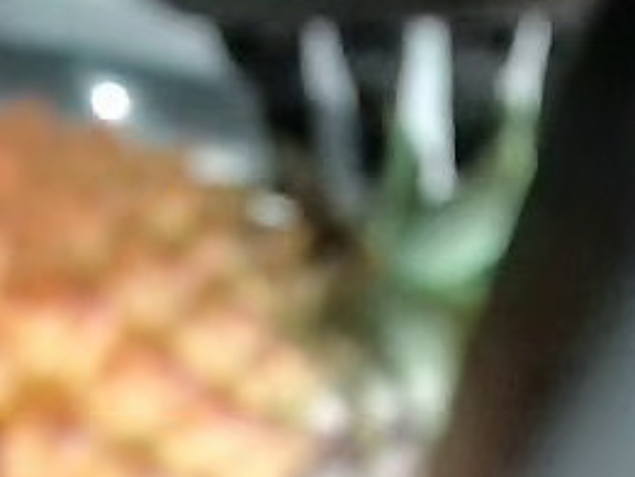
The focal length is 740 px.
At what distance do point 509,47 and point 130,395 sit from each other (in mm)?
97

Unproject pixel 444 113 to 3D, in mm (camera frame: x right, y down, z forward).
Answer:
(29, -28, 164)

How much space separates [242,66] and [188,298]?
6.3 cm

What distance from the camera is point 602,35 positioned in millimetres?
97

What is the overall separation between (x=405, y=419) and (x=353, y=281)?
0.033 meters

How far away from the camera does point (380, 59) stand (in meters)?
0.163

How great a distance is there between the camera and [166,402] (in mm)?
132

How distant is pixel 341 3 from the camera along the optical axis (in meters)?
0.119

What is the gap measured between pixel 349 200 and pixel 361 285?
20mm

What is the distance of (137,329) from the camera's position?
13.0cm

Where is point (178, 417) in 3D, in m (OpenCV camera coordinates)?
(-0.023, 0.031, 0.133)

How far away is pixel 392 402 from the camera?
0.161m

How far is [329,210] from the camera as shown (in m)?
0.172

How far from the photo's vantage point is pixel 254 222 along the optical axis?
151 millimetres

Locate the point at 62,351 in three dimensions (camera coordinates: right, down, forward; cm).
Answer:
(-3.8, 1.7, 12.1)

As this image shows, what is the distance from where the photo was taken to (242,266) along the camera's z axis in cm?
14.5
